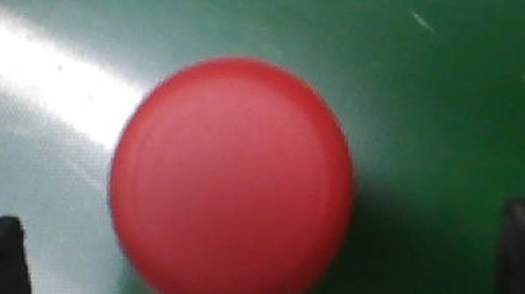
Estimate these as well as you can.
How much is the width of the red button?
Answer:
1.5 inches
